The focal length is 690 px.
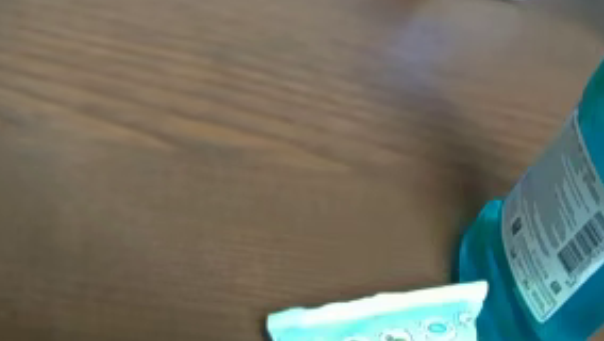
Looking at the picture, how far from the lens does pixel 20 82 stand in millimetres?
303

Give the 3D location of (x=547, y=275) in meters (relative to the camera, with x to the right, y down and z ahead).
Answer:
(0.087, 0.037, 0.248)

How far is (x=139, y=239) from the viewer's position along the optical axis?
0.268 metres

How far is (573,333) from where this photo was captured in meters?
0.253

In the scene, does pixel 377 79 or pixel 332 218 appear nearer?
pixel 332 218

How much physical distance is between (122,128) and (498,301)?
17.3 cm

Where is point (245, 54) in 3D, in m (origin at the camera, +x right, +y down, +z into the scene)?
(-0.030, -0.062, 0.365)

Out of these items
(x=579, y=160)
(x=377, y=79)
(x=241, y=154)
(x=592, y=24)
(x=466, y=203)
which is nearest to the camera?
(x=579, y=160)

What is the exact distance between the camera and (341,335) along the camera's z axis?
0.240 meters

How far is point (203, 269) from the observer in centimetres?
26.8

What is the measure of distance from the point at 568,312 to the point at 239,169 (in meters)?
0.146

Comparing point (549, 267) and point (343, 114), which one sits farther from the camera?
point (343, 114)

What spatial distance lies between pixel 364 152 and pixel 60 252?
0.154 metres

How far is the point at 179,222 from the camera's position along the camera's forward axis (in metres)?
0.279

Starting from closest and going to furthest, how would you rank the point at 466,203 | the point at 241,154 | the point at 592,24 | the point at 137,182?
the point at 137,182 < the point at 241,154 < the point at 466,203 < the point at 592,24

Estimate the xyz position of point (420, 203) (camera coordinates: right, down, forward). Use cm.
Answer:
(5.6, 1.5, 33.0)

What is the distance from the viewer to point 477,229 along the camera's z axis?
0.958ft

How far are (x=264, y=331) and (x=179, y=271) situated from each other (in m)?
0.039

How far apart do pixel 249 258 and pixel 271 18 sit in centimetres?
17.0

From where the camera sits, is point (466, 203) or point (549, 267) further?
point (466, 203)

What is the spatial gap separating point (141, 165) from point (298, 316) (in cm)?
9.7

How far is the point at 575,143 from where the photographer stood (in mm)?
239

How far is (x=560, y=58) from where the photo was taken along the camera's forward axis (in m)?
0.468
